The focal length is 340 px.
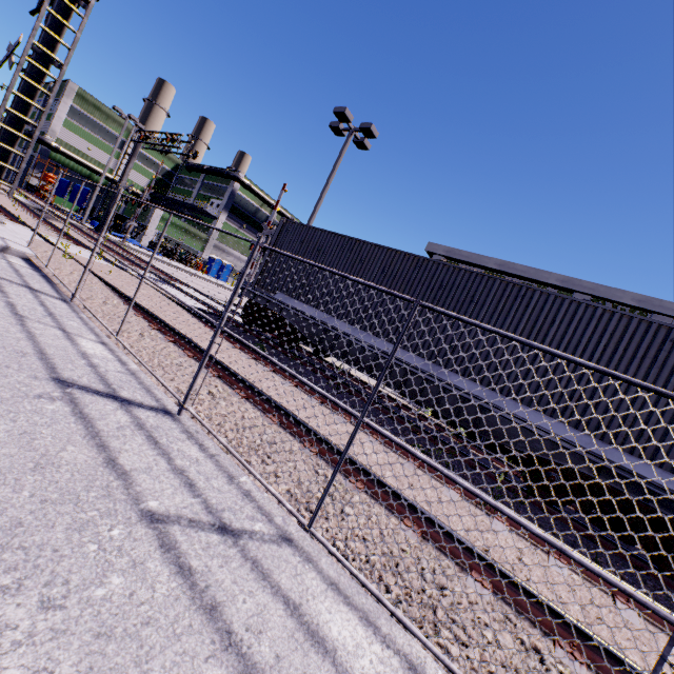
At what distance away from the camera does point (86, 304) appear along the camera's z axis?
623cm

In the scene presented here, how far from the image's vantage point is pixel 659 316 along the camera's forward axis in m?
19.3

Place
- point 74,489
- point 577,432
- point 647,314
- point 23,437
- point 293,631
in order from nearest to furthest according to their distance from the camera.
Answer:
point 293,631, point 74,489, point 23,437, point 577,432, point 647,314

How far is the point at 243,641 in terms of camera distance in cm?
182

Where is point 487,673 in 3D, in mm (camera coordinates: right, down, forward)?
(1000, 2243, 2246)

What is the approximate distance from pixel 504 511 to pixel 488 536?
2.69 m

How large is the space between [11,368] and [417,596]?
14.0ft

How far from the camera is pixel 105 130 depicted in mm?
47281

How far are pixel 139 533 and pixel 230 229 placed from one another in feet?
172

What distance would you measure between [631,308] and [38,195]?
57.2 m

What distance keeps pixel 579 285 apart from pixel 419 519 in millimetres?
23360

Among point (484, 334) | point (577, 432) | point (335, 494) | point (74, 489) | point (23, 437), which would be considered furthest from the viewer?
point (484, 334)

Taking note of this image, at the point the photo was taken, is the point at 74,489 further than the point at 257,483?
No

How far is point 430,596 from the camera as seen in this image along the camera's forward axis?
2.68 metres

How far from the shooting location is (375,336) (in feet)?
29.1

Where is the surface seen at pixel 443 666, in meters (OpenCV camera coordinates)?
(0.69, 2.14, 2.19)

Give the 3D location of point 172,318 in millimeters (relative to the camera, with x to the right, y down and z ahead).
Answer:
(-3920, -438, 8016)

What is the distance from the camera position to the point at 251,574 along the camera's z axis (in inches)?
88.9

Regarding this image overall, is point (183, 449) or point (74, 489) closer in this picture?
point (74, 489)

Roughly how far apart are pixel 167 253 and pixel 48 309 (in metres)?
41.3

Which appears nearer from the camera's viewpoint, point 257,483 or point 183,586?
point 183,586

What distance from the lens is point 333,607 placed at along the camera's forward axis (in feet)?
7.57

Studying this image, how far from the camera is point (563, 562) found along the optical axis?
4316 millimetres
